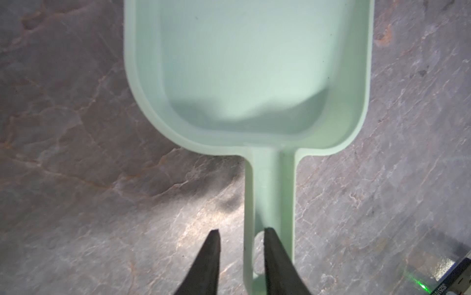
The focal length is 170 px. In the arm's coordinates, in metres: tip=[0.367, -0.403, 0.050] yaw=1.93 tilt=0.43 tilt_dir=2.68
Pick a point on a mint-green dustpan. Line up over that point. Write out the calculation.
Mint-green dustpan: at (244, 64)
Going straight down, the gripper lands at: (236, 241)
Gap right in the picture ≈ 0.013 m
Gap up in the picture ≈ 0.095 m
Picture right, in the arm's axes = (cos(yaw), sin(yaw)) = (cos(1.93), sin(1.93)) = (-0.352, 0.936)
Picture up, in the arm's axes = (-sin(yaw), cos(yaw)) = (-0.936, -0.352)
Move = gap right × picture right + gap up × picture up = 0.013 × (-0.352, 0.936) + 0.095 × (-0.936, -0.352) = (-0.093, -0.021) m
Goal = tip + move = (0.367, -0.403) + (-0.093, -0.021) = (0.274, -0.424) m
Distance to move = √((-0.093)² + (-0.021)²) = 0.095 m
Lined up before moving (within 0.02 m)? 0.095 ≥ 0.02, so no
